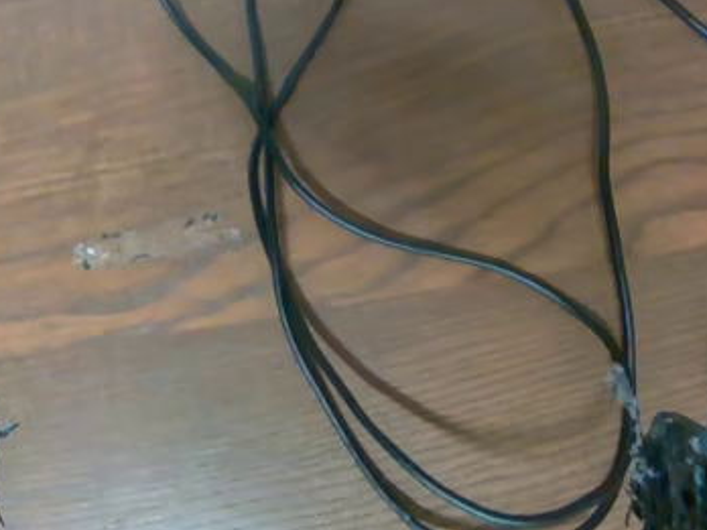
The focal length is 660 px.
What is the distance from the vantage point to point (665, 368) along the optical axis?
31.5 centimetres

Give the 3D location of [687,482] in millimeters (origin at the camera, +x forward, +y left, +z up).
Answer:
(84, -40, -26)

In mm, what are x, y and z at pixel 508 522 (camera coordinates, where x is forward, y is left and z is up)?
(297, -67, -112)

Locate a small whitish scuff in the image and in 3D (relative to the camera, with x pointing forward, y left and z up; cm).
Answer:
(157,246), at (31.5, 9.6, 0.9)

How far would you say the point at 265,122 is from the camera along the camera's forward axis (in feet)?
1.073

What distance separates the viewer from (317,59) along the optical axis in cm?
33.7

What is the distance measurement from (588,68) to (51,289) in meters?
0.289

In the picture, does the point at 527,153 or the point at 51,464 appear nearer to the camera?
the point at 51,464

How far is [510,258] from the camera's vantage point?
321 millimetres

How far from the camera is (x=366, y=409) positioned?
0.305m

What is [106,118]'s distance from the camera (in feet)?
1.069

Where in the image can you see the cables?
(271, 228)

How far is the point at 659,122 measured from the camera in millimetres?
338

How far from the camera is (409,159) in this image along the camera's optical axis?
0.328 metres

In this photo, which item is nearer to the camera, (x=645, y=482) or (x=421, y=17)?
(x=645, y=482)

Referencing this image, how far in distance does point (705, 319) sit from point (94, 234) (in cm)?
29.2

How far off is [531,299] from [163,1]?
0.242 metres

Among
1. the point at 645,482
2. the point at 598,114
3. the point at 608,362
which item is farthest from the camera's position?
the point at 598,114
